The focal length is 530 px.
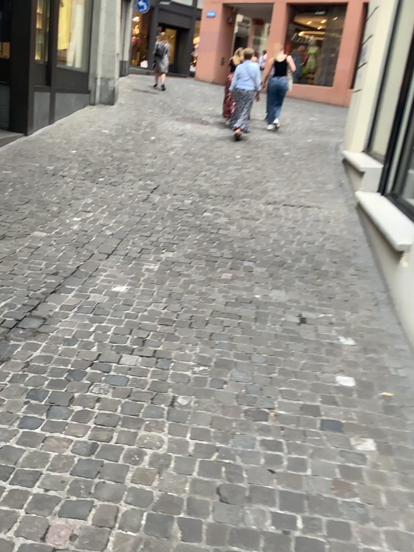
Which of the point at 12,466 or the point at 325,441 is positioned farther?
the point at 325,441

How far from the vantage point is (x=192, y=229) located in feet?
16.0

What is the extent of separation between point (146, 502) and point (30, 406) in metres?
0.73

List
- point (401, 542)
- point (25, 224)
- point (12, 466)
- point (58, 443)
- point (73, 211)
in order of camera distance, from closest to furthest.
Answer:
point (401, 542)
point (12, 466)
point (58, 443)
point (25, 224)
point (73, 211)

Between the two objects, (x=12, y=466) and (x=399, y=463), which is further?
(x=399, y=463)

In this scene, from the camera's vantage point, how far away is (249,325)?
128 inches

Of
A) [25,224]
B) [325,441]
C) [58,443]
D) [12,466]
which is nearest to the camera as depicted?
[12,466]

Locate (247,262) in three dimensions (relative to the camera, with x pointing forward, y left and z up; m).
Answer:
(4.27, -0.32, 0.11)

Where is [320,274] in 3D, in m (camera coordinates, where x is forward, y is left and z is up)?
(4.20, -0.89, 0.01)

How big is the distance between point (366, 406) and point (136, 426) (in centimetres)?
108

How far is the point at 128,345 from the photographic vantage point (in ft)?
9.39

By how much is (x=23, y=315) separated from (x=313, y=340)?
1684 mm

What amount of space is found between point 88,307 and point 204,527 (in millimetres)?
1776

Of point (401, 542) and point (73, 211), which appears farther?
point (73, 211)

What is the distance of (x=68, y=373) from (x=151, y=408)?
47 centimetres

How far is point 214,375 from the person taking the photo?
2.67 metres

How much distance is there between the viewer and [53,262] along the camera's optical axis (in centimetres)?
386

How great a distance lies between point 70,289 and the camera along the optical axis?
346 centimetres

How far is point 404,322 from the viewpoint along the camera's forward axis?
3397 millimetres

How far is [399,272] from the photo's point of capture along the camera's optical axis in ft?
12.2

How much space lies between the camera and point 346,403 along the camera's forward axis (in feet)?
8.34

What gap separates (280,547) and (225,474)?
0.35 metres

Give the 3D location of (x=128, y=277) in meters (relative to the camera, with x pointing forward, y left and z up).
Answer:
(3.77, 0.55, -0.01)
